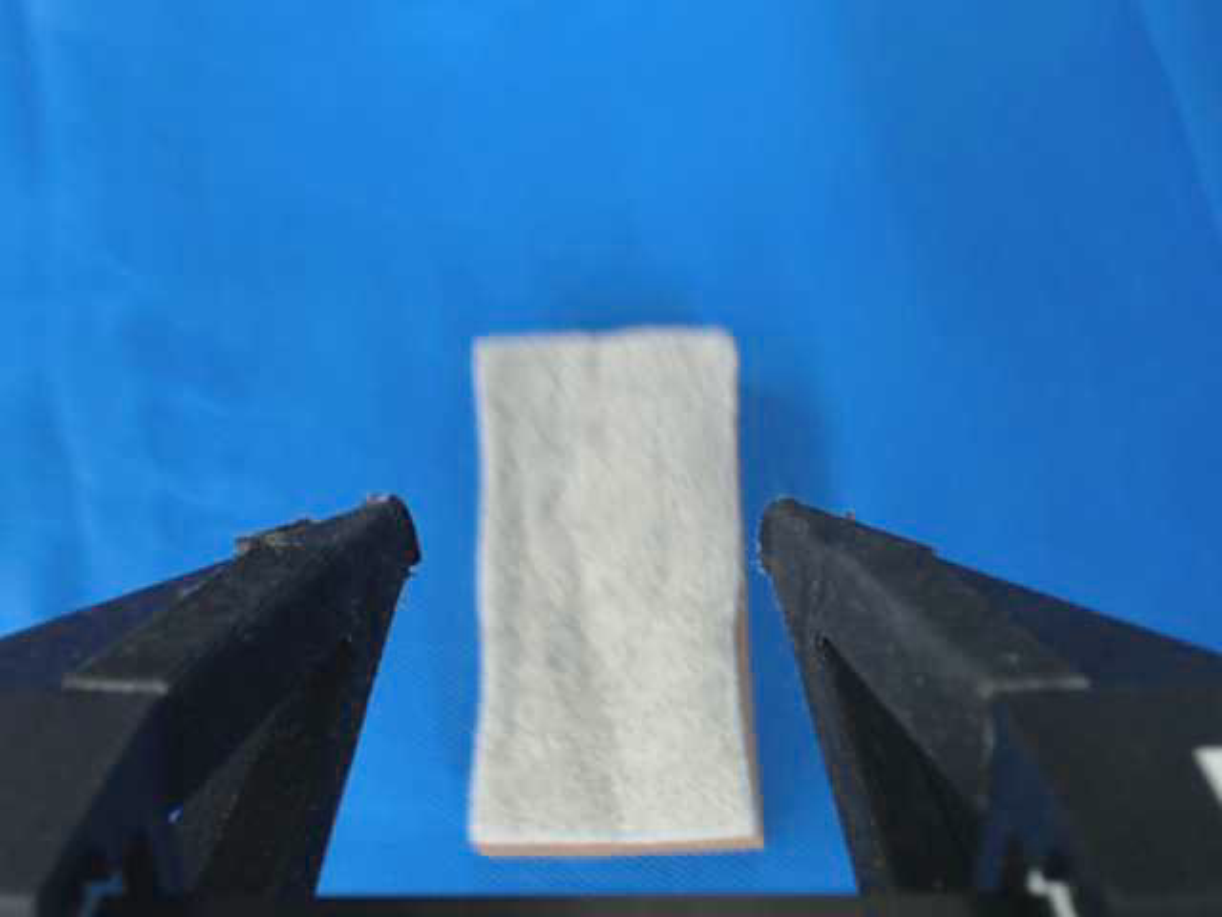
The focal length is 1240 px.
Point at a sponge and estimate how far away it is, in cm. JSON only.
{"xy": [613, 734], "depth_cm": 25.1}
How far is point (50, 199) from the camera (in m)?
0.33
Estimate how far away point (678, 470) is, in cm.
26.6
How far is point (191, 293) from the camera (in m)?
0.32
